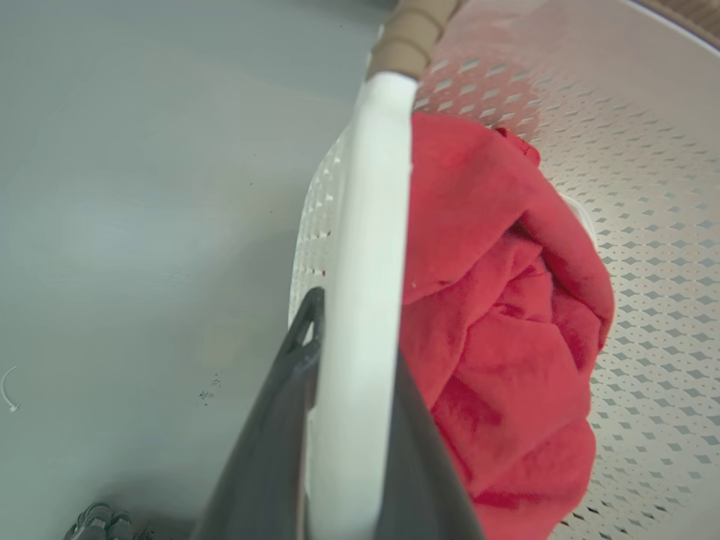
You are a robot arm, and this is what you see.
How far is the spot at pixel <115, 373> from where the picture was taken (inches)? A rough figure will do. Number only.
13
Identify whichever of the laundry basket at <666, 187> and the spot at pixel <21, 475> lies farther from the camera.
spot at pixel <21, 475>
Is the spot at pixel <113, 93> more than 6 inches from where the picture was taken?
Yes
Checking: how far is the spot at pixel <127, 504> from my camera right now (inches)? A rough figure will do. Number only.
13
Give me the depth of the spot at pixel <58, 469>. I need it in inches. A rough figure will do. Number only.
12
depth from camera for the spot at pixel <66, 422>
I need it in inches. A rough figure will do. Number only.
12
How far does the spot at pixel <106, 401> lie from the point of view of this shot (inches)? A rough figure will do. Number only.
13
how far away is the laundry basket at <666, 187> from the spot at pixel <66, 422>
I need it in inches. A rough figure will do. Number only.
20
